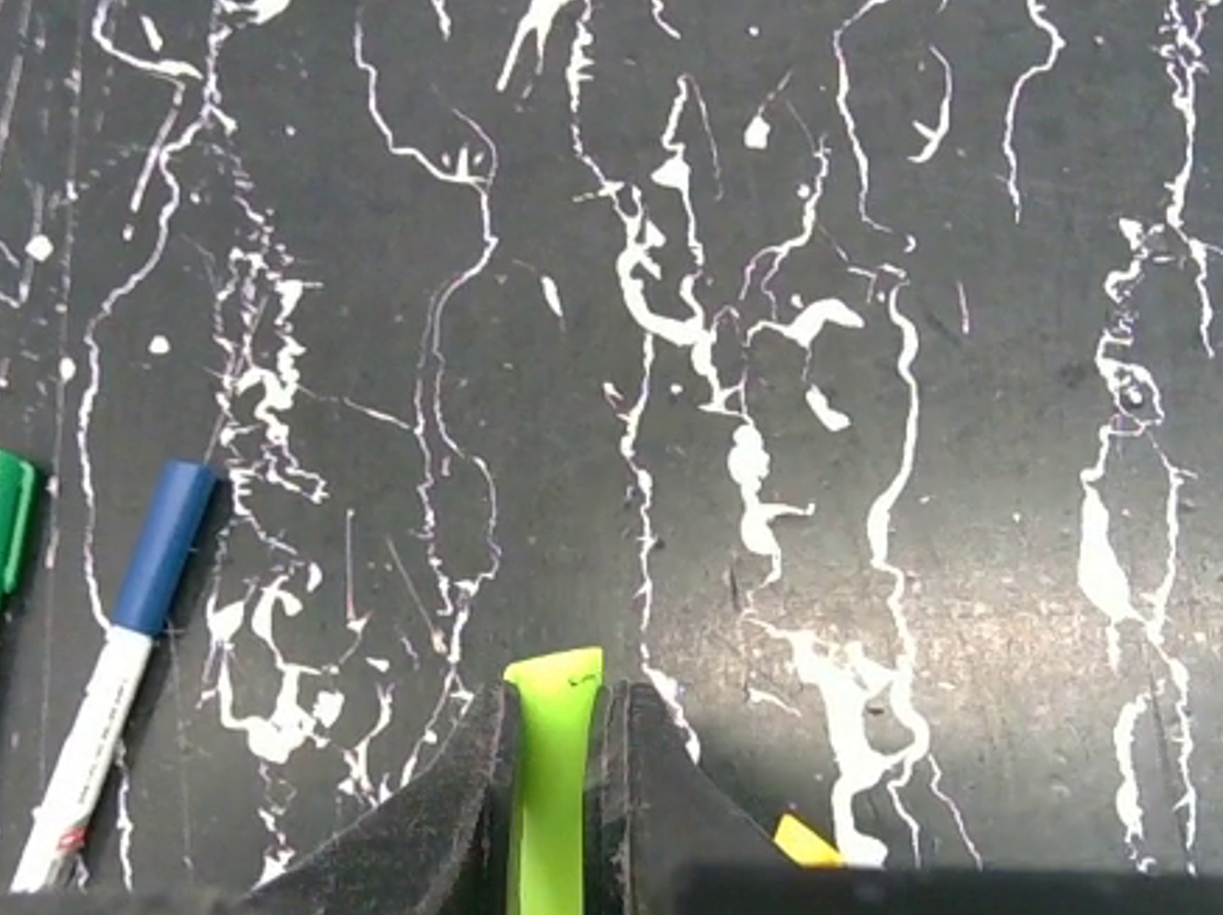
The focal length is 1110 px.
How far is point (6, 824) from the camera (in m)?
0.263
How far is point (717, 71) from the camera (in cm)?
25.5
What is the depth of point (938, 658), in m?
0.224
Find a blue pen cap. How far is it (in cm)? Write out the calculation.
Location: (144, 597)
Endpoints: (132, 631), (193, 466)
Size in the image = √((193 - 132)² + (631 - 466)²) = 176 px
Actual size ≈ 4.1 cm
Distance = focal length × actual size / size in the image = 1110 × 4.1 / 176 = 25.9 cm
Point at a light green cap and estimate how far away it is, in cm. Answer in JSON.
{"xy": [1, 479], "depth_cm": 26.7}
